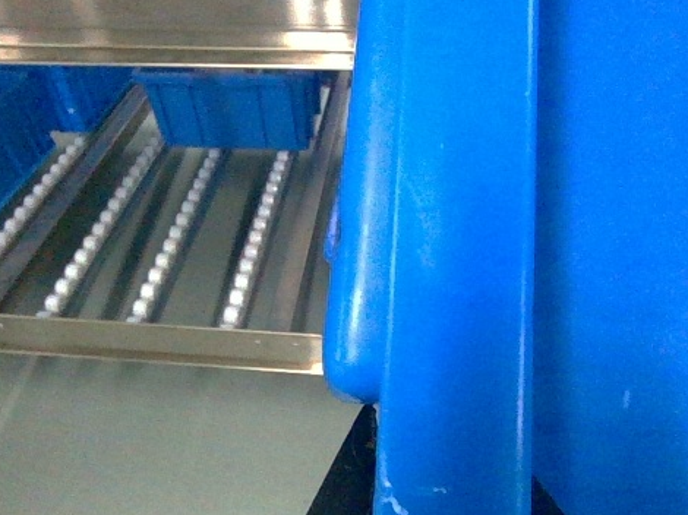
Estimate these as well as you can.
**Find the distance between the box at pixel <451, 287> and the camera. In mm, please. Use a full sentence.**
The distance between the lens and the box at pixel <451, 287> is 64 millimeters.

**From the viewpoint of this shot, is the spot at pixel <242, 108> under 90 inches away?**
yes

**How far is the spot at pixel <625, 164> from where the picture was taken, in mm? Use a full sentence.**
The z-distance from the camera to the spot at pixel <625, 164> is 222 millimeters.

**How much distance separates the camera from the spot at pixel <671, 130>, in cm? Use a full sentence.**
The spot at pixel <671, 130> has a depth from the camera of 22.6 centimeters.

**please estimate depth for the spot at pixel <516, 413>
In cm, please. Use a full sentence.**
In this image, the depth of the spot at pixel <516, 413> is roughly 6.2 centimeters.

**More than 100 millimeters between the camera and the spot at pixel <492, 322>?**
no

